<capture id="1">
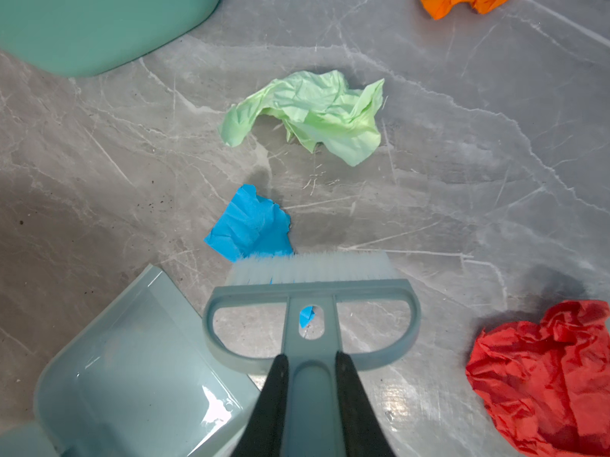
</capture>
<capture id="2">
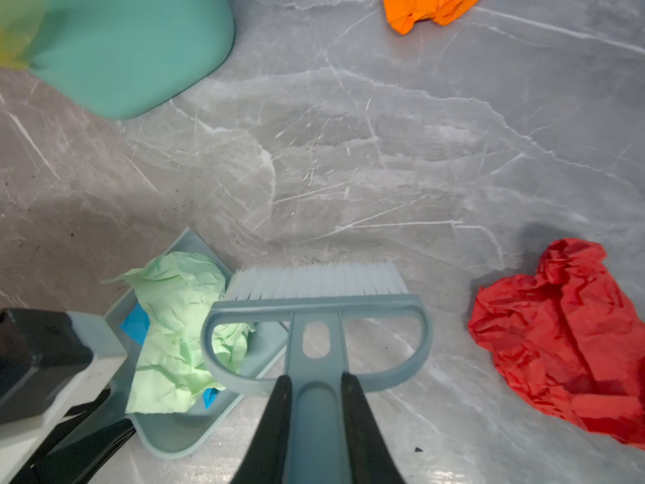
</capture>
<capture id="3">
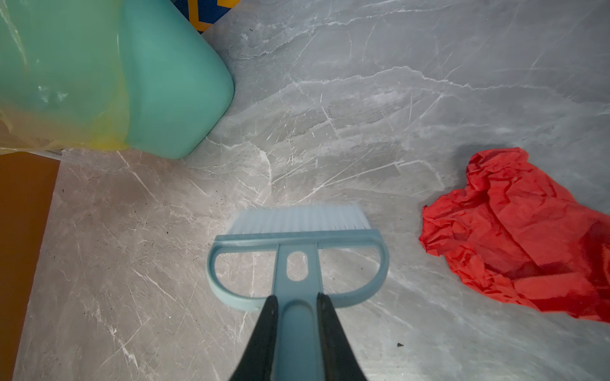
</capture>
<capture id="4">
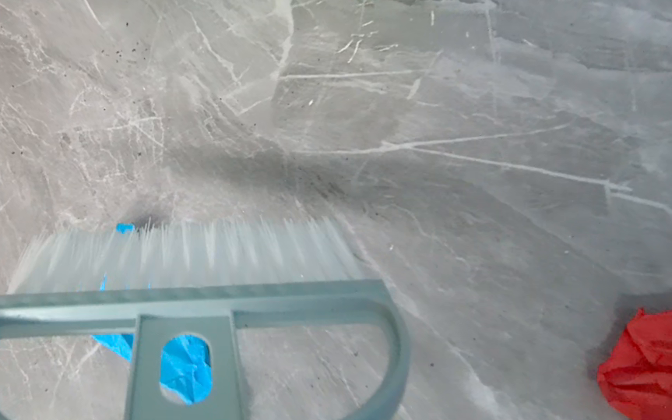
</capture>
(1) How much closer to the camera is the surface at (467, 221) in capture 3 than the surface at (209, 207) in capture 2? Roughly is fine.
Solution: 3 in.
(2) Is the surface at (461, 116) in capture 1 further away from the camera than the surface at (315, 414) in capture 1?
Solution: Yes.
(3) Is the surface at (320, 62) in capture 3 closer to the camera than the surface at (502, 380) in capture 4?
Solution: No.
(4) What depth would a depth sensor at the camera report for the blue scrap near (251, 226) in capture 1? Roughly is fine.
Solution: About 8 in.
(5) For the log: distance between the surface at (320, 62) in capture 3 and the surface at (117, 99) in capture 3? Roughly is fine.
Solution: About 10 in.
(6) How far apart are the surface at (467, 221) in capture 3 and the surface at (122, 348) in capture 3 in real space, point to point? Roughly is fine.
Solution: About 19 in.
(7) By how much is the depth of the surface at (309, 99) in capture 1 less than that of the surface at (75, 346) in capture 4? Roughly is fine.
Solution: 3 in.
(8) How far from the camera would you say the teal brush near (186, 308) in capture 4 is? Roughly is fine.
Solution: About 5 in.
